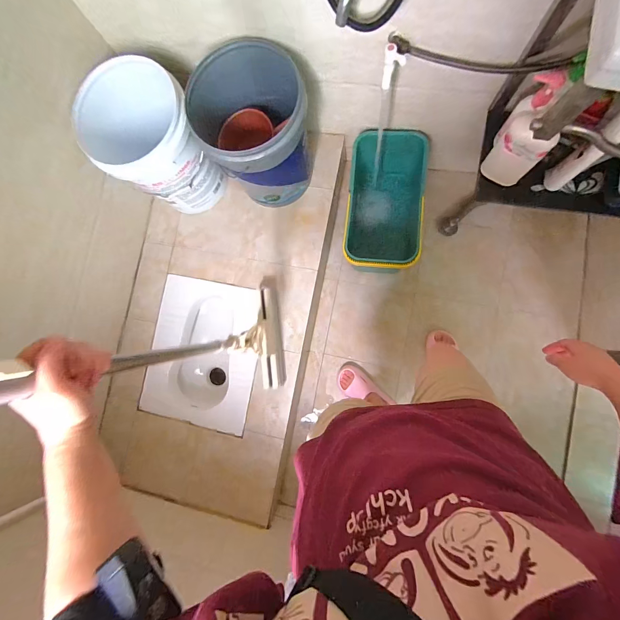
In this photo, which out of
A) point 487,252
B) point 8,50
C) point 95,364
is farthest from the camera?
point 487,252

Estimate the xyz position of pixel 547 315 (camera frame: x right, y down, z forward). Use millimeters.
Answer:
(857, 21, 1090)

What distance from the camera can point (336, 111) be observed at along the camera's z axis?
1.023m

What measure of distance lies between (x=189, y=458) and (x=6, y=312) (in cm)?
67.2

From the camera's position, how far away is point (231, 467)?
1031 mm

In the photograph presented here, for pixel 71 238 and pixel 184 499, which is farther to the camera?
pixel 184 499

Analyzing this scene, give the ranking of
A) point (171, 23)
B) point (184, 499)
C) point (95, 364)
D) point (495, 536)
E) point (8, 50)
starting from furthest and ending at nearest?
point (184, 499), point (171, 23), point (8, 50), point (95, 364), point (495, 536)

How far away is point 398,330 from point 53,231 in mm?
1151

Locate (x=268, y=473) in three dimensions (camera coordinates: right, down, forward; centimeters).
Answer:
(-13.5, 53.8, 99.6)

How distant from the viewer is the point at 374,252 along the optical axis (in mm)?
1186

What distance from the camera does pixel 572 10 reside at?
0.554m

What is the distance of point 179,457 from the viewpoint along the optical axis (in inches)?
40.84

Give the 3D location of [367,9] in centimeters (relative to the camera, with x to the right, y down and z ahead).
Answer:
(11.2, -58.8, 59.0)

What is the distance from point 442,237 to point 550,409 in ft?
2.327

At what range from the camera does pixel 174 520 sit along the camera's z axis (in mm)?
924

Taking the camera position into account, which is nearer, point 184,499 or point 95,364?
point 95,364

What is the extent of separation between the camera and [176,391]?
1132mm

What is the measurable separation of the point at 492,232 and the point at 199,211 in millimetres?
1089

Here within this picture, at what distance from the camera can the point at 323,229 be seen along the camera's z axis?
1.057 meters

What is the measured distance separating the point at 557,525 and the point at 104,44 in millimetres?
1326

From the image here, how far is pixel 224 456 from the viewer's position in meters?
1.033

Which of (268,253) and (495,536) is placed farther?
(268,253)

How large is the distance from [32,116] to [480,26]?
1.086m
